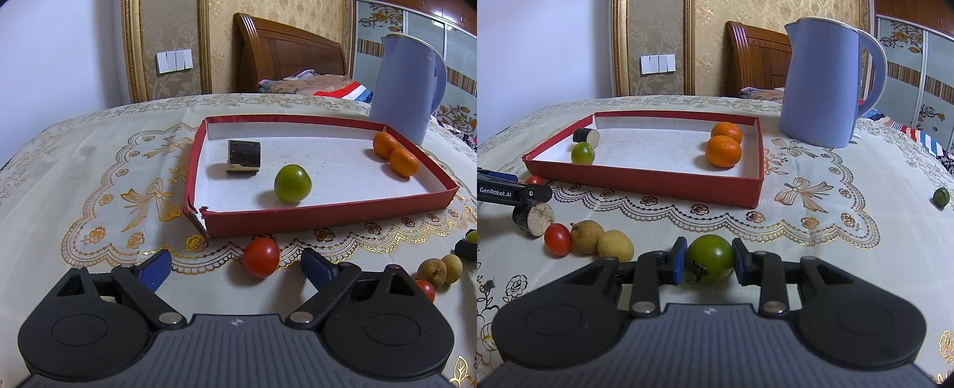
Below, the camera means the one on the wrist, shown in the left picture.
the red tomato at [262, 257] distance to camera: 140 millimetres
shallower of point [348, 144] and point [60, 108]: point [348, 144]
dist the red tomato at [262, 257] to point [73, 187]: 252 millimetres
point [140, 289] z distance from camera: 74 millimetres
camera-to-point [270, 234] distance: 179 millimetres
